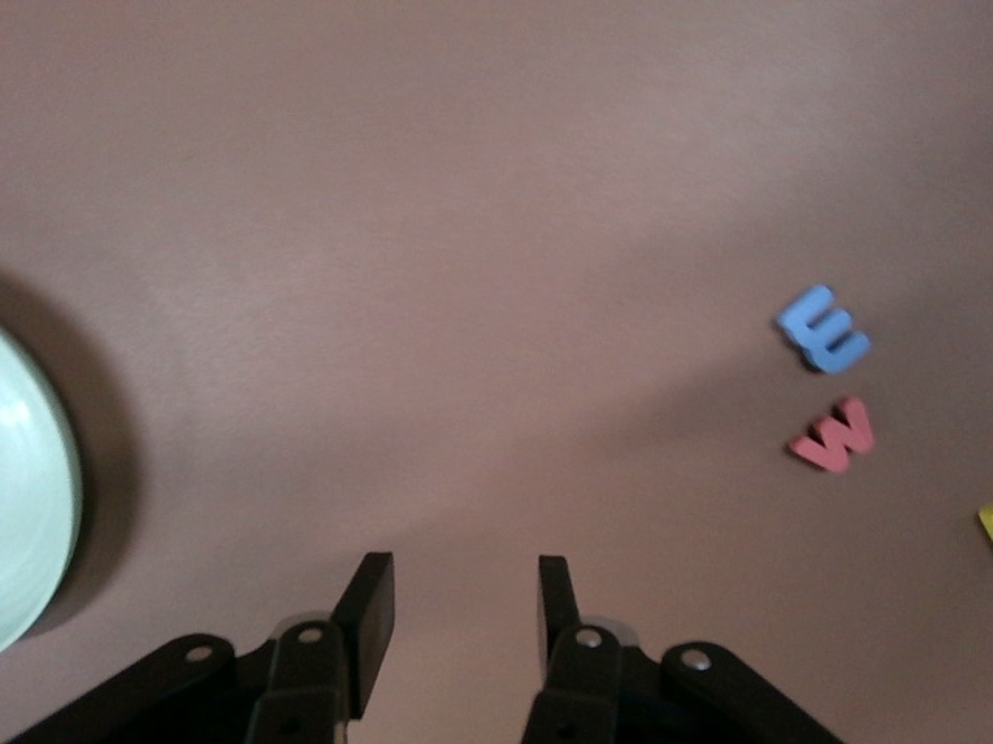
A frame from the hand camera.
Prompt: Across and up/down, how far is the green plate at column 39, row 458 from where the TCP is pointing in centimetres? Round it. Return JSON. Count right and up as positive.
Response: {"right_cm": -21, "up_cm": 1}

Prompt: Compute the distance along the gripper's forward axis from the finger tips to the green plate. Report lengths in centimetres. Round it. Return JSON.
Response: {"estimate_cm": 12}

